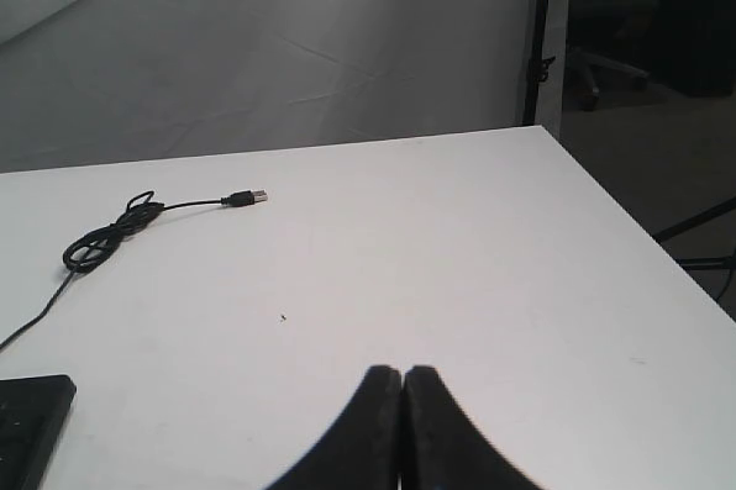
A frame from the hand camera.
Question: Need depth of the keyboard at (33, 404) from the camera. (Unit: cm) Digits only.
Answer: 33.6

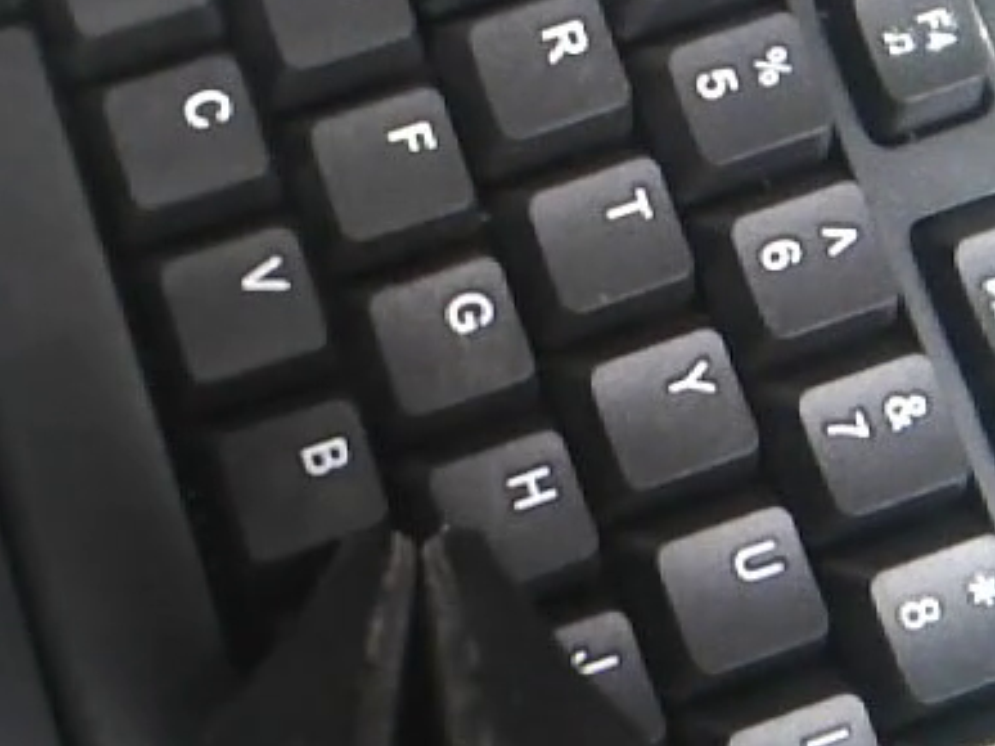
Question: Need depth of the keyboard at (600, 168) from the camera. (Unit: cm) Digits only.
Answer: 13.0

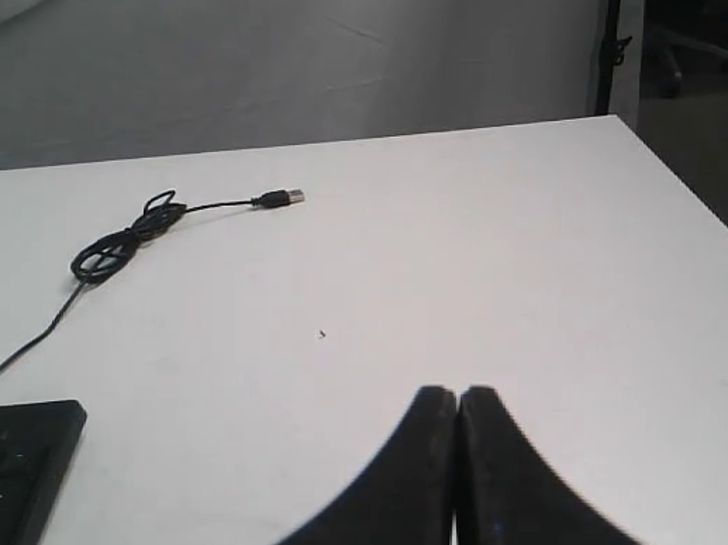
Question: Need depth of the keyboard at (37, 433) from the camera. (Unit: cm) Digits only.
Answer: 33.7

